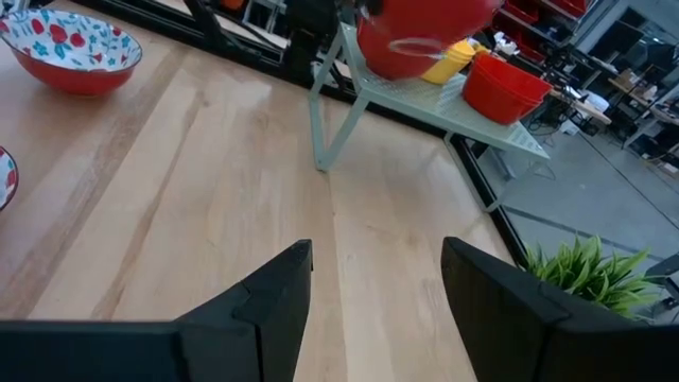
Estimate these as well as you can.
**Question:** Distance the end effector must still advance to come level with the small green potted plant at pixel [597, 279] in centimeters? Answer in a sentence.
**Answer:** Along the gripper's pointing direction, the small green potted plant at pixel [597, 279] lies ahead of the fingertips by 16.6 cm.

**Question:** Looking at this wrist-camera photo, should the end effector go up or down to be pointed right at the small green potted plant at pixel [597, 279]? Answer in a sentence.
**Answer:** In this camera frame, the fingers aim at the small green potted plant at pixel [597, 279] once they move down.

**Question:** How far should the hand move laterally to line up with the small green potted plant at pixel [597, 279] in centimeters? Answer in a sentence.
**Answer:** The side offset from the fingertips to the small green potted plant at pixel [597, 279] works out to 22.3 cm right.

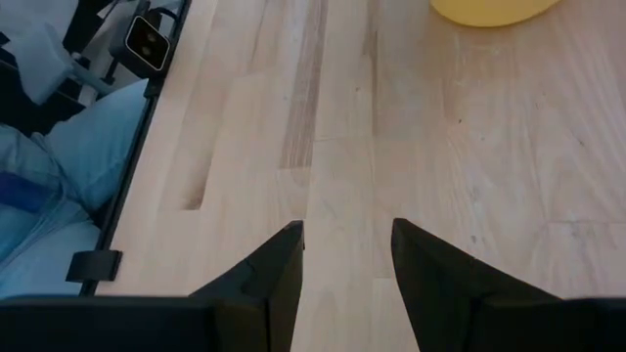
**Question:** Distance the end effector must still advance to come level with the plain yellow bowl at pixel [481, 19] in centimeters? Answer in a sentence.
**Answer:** Along the gripper's pointing direction, the plain yellow bowl at pixel [481, 19] lies ahead of the fingertips by 15.5 cm.

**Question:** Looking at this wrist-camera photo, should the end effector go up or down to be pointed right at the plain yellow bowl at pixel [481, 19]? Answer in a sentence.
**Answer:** In this camera frame, the fingers aim at the plain yellow bowl at pixel [481, 19] once they move up.

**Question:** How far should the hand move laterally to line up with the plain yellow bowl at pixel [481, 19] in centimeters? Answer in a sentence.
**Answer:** The side offset from the fingertips to the plain yellow bowl at pixel [481, 19] works out to 10.9 cm right.

